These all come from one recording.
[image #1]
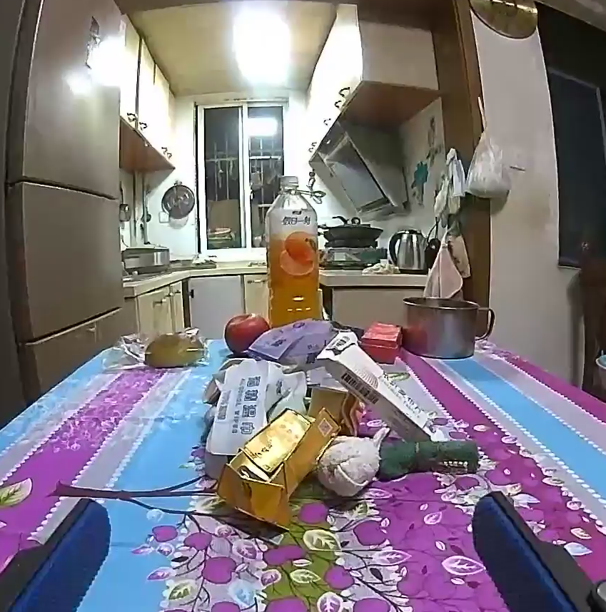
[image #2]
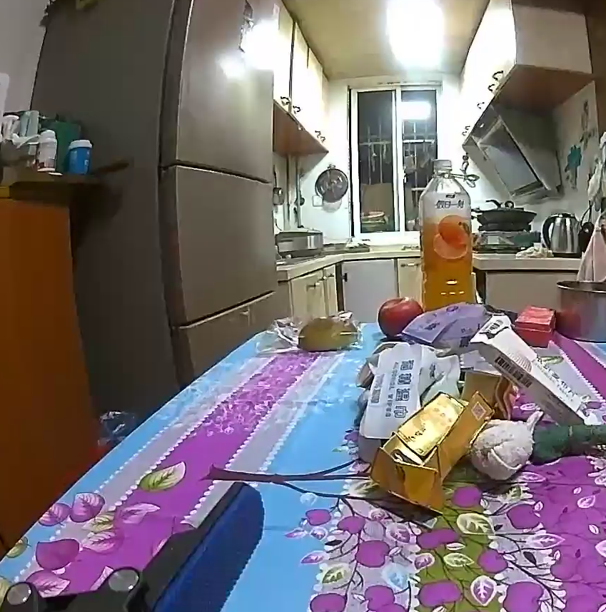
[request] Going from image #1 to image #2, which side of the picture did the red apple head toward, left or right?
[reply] right
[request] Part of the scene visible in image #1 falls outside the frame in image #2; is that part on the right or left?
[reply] right
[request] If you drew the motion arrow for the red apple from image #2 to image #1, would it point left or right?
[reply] left
